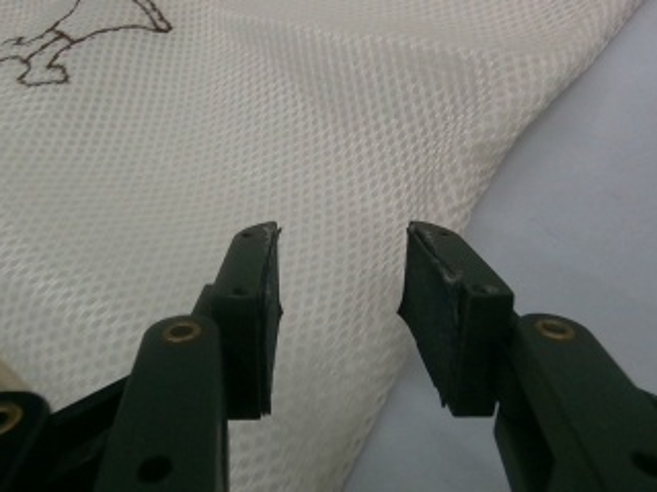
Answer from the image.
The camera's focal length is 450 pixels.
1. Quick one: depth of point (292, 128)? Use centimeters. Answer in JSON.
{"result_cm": 17.9}
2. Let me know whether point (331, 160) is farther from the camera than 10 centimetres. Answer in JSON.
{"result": true}
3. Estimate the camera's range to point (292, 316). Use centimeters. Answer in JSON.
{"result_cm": 12.6}
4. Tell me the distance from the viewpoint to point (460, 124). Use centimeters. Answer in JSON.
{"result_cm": 15.7}
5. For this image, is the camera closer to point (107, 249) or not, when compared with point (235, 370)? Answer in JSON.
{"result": false}
